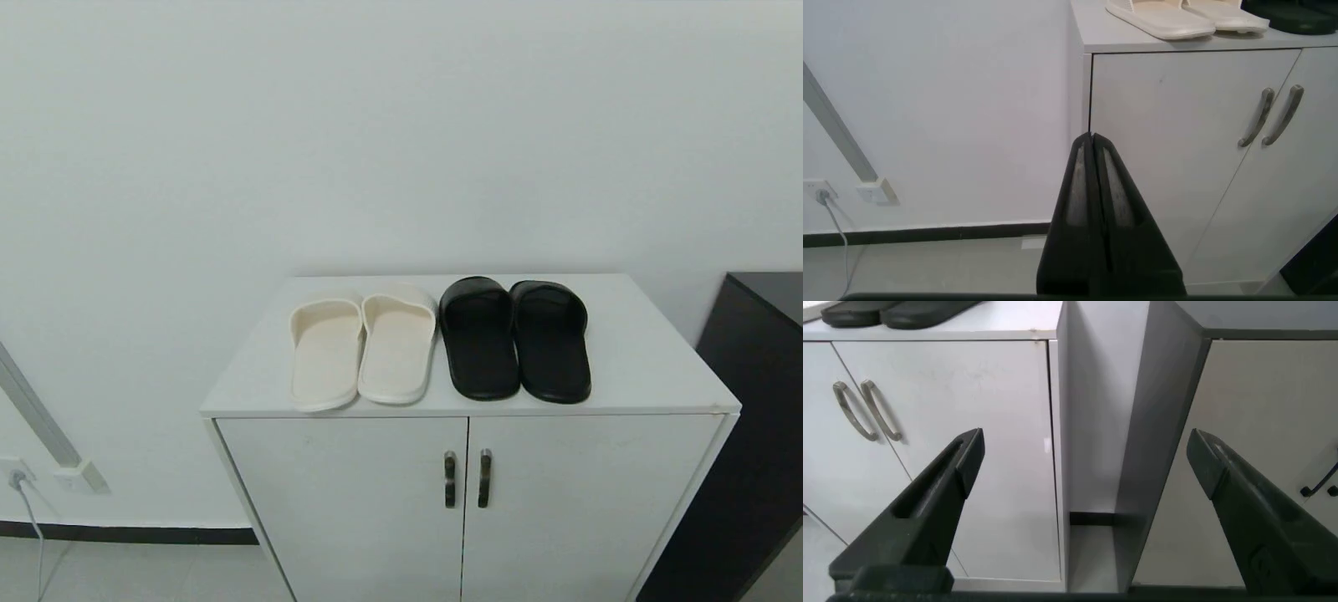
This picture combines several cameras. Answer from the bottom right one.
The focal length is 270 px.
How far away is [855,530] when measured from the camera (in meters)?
0.58

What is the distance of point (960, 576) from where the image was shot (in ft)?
2.45
